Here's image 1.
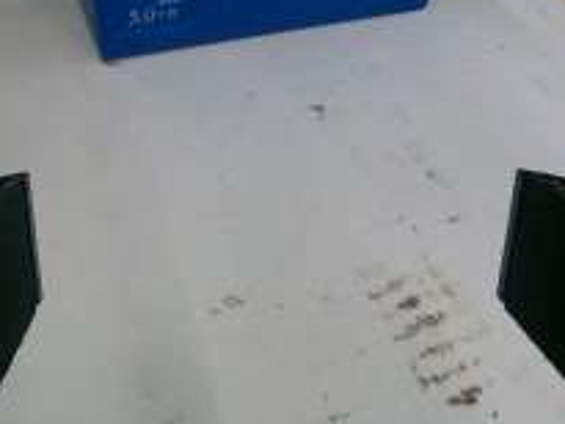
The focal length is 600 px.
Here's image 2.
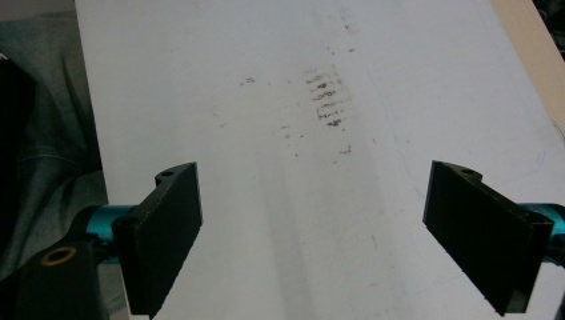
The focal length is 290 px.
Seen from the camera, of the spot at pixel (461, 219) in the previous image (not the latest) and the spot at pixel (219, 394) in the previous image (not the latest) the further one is the spot at pixel (461, 219) in the previous image (not the latest).
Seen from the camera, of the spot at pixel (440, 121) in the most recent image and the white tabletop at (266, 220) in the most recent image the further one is the spot at pixel (440, 121) in the most recent image.
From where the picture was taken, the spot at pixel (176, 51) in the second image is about 31.9 cm away.
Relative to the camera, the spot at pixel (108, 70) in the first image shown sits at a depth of 36.9 cm.
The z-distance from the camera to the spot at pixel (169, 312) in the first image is 26.6 cm.
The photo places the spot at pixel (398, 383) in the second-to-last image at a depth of 26.2 cm.
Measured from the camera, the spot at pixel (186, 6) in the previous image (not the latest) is 36.6 cm away.
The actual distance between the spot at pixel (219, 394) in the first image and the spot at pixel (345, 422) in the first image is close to 5.1 cm.
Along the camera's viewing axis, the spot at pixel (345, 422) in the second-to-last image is 24.7 cm out.
